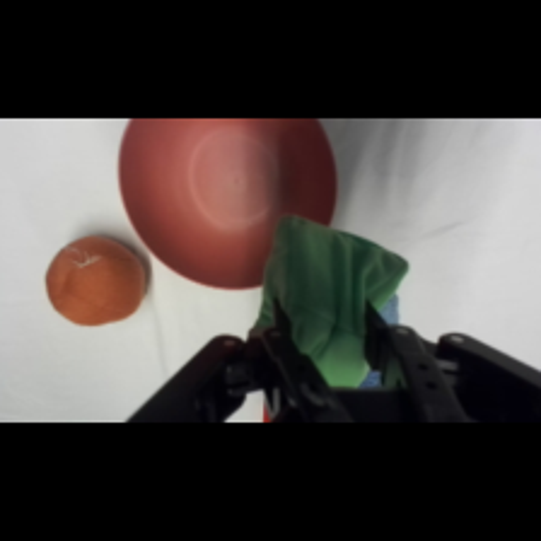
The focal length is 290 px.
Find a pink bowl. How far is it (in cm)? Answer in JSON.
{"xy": [208, 199], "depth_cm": 29.2}
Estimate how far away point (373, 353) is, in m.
0.130
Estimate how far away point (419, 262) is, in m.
0.308
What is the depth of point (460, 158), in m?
0.264
